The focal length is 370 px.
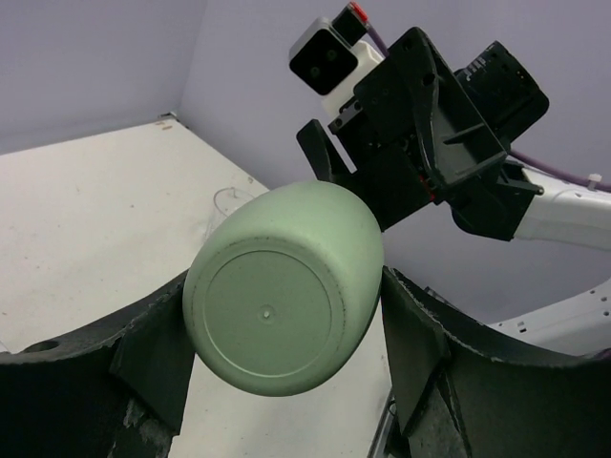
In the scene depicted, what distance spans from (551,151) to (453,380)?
2.265ft

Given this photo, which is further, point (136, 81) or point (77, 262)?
point (136, 81)

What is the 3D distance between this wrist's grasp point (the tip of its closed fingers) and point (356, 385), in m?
0.463

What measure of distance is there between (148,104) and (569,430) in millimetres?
927

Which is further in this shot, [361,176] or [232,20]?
[232,20]

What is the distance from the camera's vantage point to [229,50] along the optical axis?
0.808 metres

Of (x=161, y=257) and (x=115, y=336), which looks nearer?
(x=115, y=336)

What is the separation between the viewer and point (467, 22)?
602mm

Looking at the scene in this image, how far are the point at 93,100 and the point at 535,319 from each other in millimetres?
804

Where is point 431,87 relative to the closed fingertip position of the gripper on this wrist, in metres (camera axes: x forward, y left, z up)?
(0.069, -0.078, 0.109)

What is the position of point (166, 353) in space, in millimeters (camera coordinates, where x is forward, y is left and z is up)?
(107, 42, -35)

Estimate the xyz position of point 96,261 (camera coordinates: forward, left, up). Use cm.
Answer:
(51.4, 29.8, -4.2)

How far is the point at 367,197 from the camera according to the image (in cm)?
26.5

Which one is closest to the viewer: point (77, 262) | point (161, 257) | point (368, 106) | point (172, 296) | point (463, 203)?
point (172, 296)

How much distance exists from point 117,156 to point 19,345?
39.7 centimetres

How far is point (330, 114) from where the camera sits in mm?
295

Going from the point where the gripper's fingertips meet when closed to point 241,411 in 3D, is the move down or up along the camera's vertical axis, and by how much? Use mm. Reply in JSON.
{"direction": "down", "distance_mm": 196}

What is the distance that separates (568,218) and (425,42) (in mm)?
222

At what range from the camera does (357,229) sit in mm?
132

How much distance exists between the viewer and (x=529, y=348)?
73mm

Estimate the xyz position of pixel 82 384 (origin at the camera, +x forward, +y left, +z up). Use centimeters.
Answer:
(6.9, 4.3, -2.8)

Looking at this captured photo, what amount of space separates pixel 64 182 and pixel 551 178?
667 millimetres

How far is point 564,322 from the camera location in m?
0.410

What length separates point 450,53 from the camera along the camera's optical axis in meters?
0.631

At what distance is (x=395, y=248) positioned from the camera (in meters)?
0.828

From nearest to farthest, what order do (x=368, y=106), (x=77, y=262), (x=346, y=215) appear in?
1. (x=346, y=215)
2. (x=368, y=106)
3. (x=77, y=262)

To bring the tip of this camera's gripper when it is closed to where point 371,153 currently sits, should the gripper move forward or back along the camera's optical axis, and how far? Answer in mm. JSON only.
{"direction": "forward", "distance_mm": 122}
